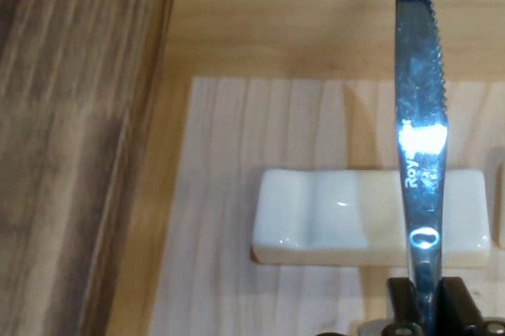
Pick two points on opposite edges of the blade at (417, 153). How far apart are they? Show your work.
Physical span ≈ 1.3 cm
Endpoints: (398, 154), (445, 153)
Apparent span = √((445 - 398)² + (154 - 153)²) = 47 px
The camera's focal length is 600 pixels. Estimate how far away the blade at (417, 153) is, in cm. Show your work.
Depth = focal length · physical span / apparent span = 600 · 1.3 / 47 = 16.6 cm
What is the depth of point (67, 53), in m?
0.207
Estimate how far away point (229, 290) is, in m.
0.285
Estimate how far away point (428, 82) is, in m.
0.169
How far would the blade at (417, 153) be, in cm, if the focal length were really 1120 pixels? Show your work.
Depth = focal length · physical span / apparent span = 1120 · 1.3 / 47 = 31.0 cm
